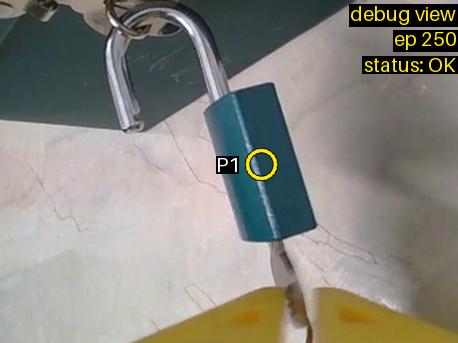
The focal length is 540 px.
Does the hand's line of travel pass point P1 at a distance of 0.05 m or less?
yes
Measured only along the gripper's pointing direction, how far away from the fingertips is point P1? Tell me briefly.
0.009 m from the fingertips.
